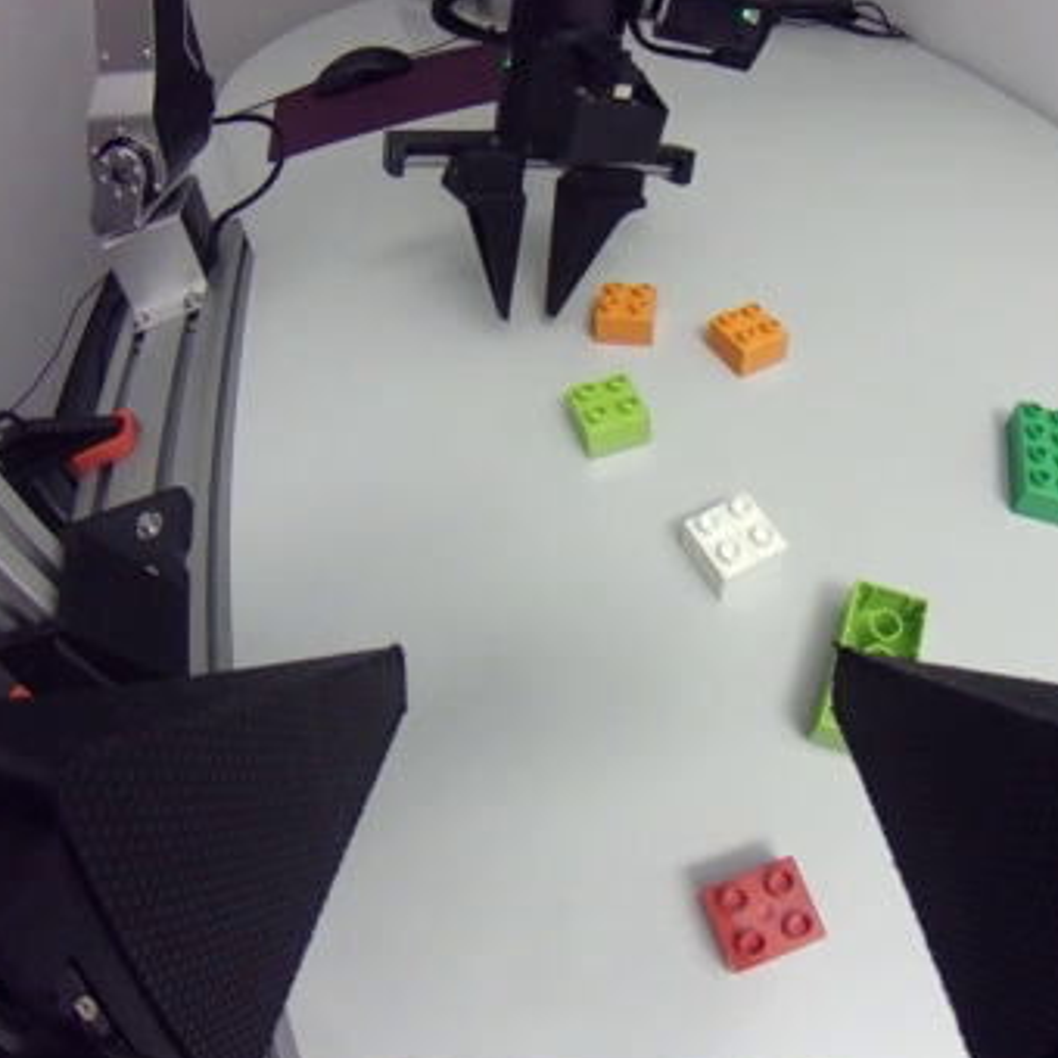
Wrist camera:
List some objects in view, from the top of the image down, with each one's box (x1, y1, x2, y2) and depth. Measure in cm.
- black computer mouse: [311, 47, 414, 96]; 68.9 cm
- orange toy brick: [591, 283, 657, 345]; 37.7 cm
- orange toy brick: [706, 302, 787, 377]; 35.7 cm
- lime green toy brick: [566, 373, 650, 457]; 32.3 cm
- white toy brick: [678, 492, 787, 597]; 28.1 cm
- lime green toy brick: [809, 582, 927, 750]; 25.7 cm
- red toy brick: [700, 856, 825, 971]; 19.1 cm

